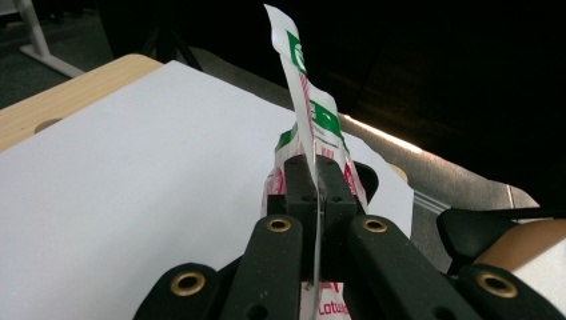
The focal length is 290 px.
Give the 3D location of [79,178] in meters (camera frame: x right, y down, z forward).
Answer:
(-0.247, 0.022, 0.348)

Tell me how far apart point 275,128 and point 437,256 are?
106.3cm

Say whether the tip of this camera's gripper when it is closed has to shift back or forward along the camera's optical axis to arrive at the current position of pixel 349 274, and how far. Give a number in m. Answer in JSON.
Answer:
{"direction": "back", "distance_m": 0.037}

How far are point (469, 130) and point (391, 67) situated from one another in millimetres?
438

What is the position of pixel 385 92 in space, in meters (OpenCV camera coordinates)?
(0.475, -0.314, 1.344)

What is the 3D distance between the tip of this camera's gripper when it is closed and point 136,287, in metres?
0.254

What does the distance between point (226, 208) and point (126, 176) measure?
0.435 ft

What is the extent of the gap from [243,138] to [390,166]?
0.256 meters

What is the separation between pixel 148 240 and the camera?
0.315 meters

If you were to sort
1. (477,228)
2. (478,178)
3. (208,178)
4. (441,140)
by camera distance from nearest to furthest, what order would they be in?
1. (208,178)
2. (477,228)
3. (441,140)
4. (478,178)

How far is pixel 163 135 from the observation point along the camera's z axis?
0.427m

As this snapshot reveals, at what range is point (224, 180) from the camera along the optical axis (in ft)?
1.291

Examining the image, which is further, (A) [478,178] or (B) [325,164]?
(A) [478,178]

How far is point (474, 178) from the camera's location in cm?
161.8

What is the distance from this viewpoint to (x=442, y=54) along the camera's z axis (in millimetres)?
1137

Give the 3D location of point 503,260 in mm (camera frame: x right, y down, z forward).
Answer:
(241, 110, 313)

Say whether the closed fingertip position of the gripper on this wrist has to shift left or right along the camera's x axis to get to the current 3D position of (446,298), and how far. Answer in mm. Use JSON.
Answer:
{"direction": "right", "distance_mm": 19}

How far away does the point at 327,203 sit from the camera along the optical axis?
0.081 metres

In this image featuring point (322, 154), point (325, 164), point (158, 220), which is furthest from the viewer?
point (158, 220)

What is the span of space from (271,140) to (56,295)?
32.1cm

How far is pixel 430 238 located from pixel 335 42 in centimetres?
96.7

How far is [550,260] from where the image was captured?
0.390 ft

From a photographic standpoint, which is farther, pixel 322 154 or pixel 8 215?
pixel 8 215

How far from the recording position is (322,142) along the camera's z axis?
0.137 metres

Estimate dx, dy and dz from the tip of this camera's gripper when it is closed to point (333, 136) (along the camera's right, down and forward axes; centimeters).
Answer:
(1.5, -1.9, 3.1)

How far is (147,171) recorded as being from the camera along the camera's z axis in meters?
0.376
